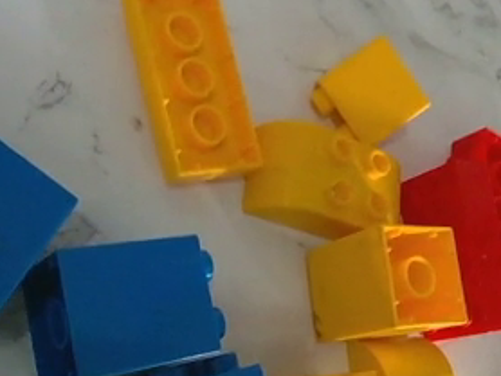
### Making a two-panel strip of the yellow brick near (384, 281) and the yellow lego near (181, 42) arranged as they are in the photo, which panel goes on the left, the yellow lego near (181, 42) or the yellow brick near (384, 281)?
the yellow lego

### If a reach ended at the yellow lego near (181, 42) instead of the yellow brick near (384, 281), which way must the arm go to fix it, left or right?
right

